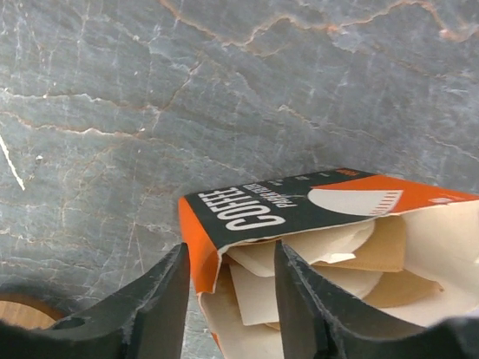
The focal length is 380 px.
Compute the distance between the fingertips and the brown paper coffee filter near x=402, y=288. Measure in inches.
The gap is 3.9 in.
How big is the sideways gap from the hand to the round wooden disc near x=22, y=311, and which way? Measure in inches.
Roughly 5.3 in left for the round wooden disc near x=22, y=311.
The round wooden disc near x=22, y=311 — how far ahead of the fingertips along the approach axis? Measure in inches.
0.7 in in the pointing direction.
